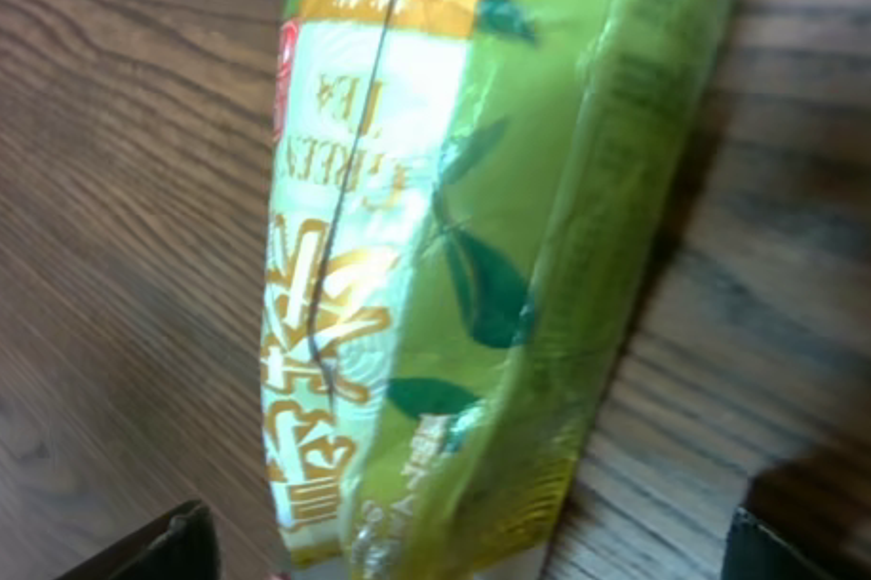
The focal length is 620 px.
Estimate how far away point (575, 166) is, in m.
0.07
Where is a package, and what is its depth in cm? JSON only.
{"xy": [487, 92], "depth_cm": 6.4}
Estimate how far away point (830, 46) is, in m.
0.09
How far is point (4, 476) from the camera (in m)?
0.27
